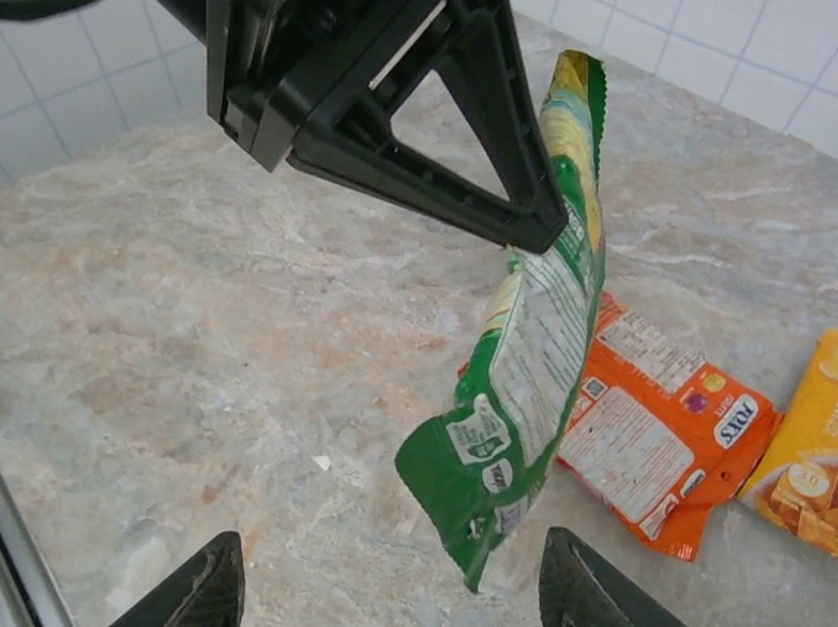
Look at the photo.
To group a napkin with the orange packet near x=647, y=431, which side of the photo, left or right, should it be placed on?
right
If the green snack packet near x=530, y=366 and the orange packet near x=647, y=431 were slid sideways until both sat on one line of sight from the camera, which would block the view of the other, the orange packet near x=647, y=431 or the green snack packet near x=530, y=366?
the green snack packet
